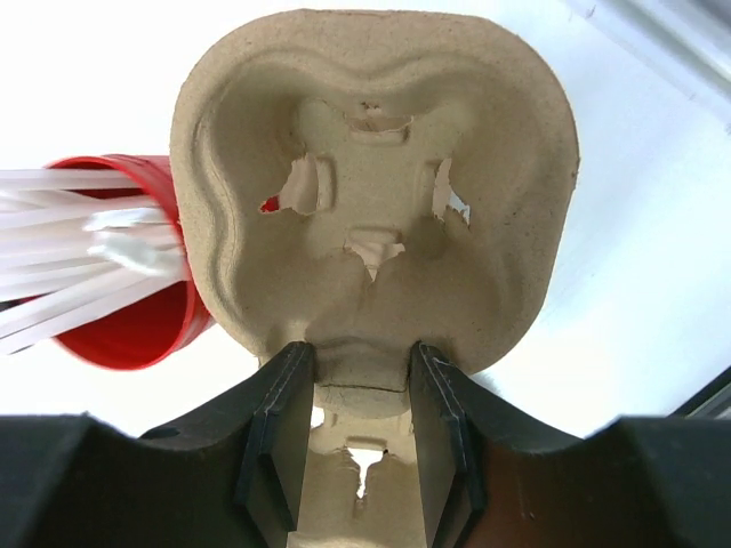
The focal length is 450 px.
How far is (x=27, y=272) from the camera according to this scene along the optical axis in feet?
0.706

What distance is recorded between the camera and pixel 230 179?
12.9 cm

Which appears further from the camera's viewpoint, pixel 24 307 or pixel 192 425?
pixel 24 307

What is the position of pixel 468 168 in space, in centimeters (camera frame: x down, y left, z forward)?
(-3.1, -3.2, 13.5)

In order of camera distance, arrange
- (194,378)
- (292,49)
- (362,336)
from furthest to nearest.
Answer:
1. (194,378)
2. (362,336)
3. (292,49)

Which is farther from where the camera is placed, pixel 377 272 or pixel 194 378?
pixel 194 378

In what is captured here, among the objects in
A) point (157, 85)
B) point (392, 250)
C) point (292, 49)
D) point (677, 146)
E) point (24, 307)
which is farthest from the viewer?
point (157, 85)

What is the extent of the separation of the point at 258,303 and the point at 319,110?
66 millimetres

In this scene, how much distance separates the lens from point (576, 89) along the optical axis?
286 mm

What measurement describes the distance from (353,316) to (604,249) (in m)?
0.229

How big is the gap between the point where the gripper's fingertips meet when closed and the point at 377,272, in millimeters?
24

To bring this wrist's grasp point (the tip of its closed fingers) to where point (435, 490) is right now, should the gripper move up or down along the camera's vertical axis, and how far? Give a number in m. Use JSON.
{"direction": "down", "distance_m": 0.026}

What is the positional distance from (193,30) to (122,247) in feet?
0.623

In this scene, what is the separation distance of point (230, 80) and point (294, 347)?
0.237ft

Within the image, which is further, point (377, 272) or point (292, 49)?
point (377, 272)

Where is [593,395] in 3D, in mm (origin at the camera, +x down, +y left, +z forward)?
(90, -169, 327)

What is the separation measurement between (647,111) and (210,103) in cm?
28.0

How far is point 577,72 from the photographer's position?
283mm

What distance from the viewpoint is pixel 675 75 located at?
0.274 m

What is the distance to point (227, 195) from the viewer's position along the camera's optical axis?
0.426ft

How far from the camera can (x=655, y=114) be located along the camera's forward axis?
0.279 m

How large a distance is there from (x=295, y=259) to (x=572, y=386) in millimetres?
259

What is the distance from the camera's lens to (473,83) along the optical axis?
0.109m

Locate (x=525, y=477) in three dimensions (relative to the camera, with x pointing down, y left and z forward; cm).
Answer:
(2.2, -1.7, 4.7)

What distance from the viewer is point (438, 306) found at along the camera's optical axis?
14.9 centimetres

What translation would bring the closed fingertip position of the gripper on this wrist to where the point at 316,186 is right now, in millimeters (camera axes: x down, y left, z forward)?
(-49, 13, 10)

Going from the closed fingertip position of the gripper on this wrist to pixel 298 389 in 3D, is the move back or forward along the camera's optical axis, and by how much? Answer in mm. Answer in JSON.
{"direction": "back", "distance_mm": 41}
